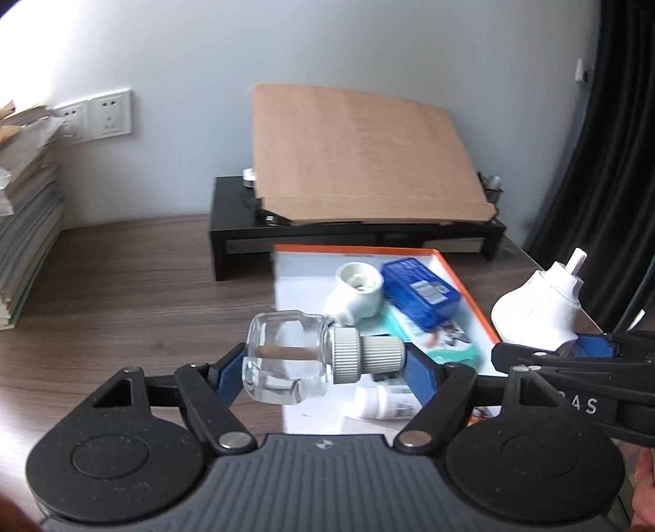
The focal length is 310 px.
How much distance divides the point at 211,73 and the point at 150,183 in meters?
0.231

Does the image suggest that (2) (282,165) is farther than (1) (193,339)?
Yes

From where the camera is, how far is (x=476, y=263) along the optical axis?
51.4 cm

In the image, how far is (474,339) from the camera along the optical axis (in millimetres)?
329

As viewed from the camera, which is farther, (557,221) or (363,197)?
(557,221)

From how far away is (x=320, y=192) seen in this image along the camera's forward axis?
395 mm

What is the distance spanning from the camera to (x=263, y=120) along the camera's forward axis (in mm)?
409

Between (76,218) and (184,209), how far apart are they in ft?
0.818

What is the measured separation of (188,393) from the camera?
0.261ft

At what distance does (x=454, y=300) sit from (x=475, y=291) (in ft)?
0.539

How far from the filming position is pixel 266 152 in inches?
15.50

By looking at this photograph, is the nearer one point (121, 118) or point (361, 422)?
point (361, 422)

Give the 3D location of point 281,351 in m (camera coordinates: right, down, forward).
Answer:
(-0.019, 0.031, 0.128)

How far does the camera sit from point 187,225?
0.500m

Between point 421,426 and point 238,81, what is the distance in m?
0.541

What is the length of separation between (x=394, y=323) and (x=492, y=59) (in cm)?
63.8

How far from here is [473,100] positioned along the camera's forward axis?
0.536 m

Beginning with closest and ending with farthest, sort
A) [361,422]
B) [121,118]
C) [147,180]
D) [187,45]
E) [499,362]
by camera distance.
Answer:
1. [499,362]
2. [361,422]
3. [187,45]
4. [121,118]
5. [147,180]

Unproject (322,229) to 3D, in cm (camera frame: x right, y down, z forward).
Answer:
(-0.5, -6.3, 38.2)

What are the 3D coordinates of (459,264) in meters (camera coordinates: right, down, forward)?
(0.235, -0.027, 0.502)

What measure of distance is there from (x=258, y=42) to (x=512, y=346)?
54.1 centimetres

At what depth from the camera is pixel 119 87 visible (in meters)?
0.353

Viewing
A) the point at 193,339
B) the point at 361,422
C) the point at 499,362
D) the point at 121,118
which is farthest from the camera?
the point at 121,118
